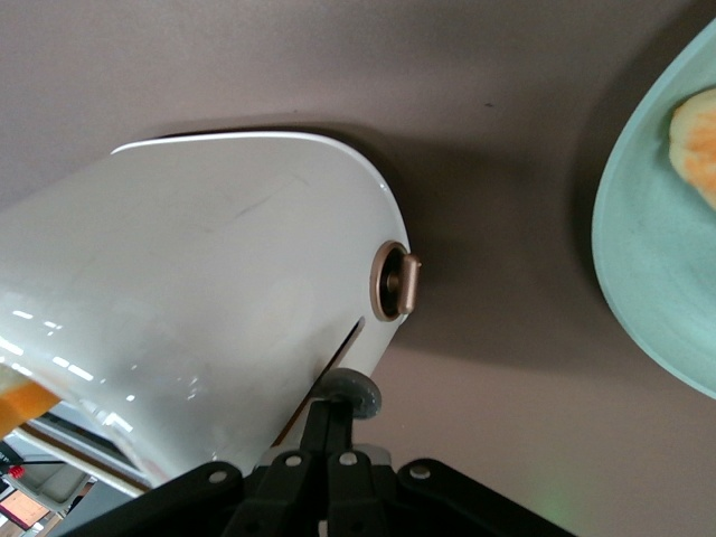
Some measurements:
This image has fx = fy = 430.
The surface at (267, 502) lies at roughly 87 mm from the camera.
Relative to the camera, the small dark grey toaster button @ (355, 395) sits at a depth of 153 mm.
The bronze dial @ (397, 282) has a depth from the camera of 208 mm.
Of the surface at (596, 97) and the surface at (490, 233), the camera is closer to the surface at (596, 97).
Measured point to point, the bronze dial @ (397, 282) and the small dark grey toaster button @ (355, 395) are 70 mm apart.
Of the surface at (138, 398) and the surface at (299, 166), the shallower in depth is the surface at (138, 398).
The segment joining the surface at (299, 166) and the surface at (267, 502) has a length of 142 mm.
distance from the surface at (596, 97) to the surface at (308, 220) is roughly 122 mm
